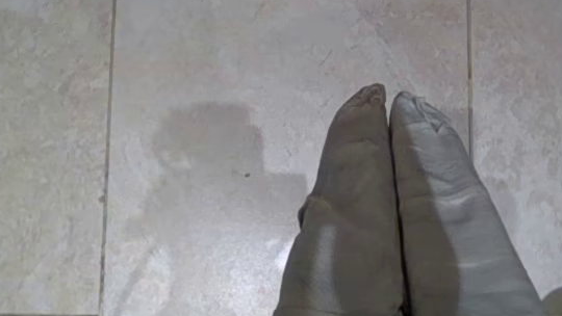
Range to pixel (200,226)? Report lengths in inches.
Roughly 25.0 in from the viewpoint.
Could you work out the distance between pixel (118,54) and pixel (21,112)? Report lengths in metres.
The distance is about 0.104 m.
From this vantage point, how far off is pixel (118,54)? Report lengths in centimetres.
Roughly 65.5 cm from the viewpoint.
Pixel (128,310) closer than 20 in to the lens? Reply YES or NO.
NO
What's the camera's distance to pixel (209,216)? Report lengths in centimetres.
About 63.6 cm.
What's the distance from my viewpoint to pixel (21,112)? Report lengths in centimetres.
65.4 cm, roughly.
